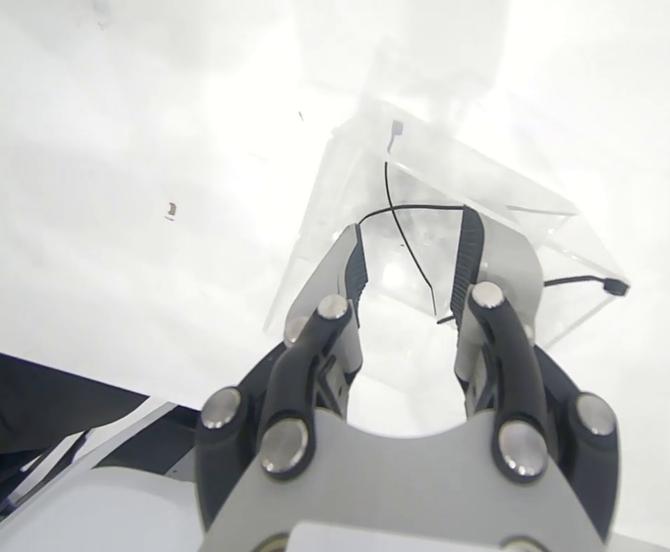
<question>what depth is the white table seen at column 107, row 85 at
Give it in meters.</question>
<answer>The z-distance from the camera to the white table seen at column 107, row 85 is 0.140 meters.</answer>
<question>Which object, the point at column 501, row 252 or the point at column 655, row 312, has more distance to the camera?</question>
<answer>Between the point at column 655, row 312 and the point at column 501, row 252, the one that lies farther from the camera is the point at column 655, row 312.</answer>
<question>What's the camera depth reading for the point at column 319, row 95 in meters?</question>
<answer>In camera coordinates, the point at column 319, row 95 has a depth of 0.112 meters.</answer>
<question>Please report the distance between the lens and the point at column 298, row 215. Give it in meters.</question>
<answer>The point at column 298, row 215 sits 0.152 meters from the camera.</answer>
